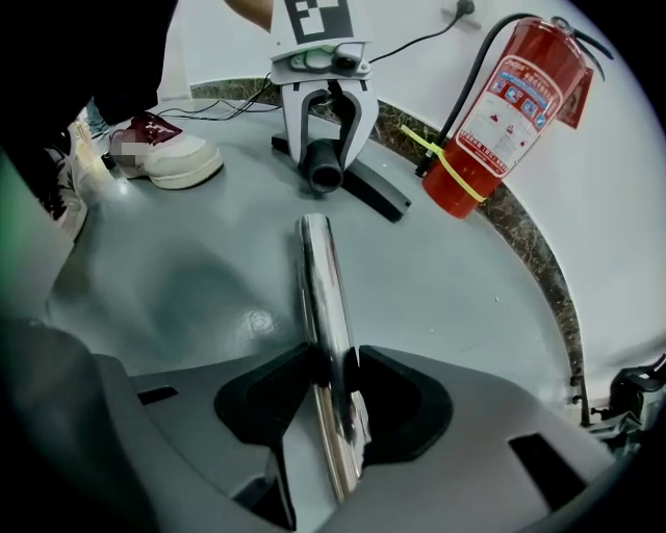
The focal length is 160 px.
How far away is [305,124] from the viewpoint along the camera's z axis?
5.49 inches

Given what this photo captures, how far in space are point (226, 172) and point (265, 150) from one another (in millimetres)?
88

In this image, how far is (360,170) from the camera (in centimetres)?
20.5

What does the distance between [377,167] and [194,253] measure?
338mm

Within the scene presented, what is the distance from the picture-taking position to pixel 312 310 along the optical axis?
10.7 centimetres

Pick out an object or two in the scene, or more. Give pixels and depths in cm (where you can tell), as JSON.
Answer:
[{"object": "vacuum wand", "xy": [318, 280], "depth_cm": 11.2}, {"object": "red fire extinguisher", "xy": [501, 113]}]

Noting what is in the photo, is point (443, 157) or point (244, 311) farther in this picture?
point (443, 157)

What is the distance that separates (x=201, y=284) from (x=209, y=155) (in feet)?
0.625

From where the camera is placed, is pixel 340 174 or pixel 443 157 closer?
pixel 340 174

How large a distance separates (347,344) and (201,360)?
0.424 ft

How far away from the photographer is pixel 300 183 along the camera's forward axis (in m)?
0.210

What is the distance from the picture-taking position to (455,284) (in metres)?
0.196

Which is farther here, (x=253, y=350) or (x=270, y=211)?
(x=270, y=211)

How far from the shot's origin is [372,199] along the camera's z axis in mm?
209

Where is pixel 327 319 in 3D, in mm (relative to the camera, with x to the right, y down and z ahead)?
(-4, 35, 104)

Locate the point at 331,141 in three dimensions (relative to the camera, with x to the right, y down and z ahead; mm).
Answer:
(-3, -172, 180)

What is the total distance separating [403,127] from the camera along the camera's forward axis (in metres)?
0.225

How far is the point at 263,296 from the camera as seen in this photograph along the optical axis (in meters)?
0.139
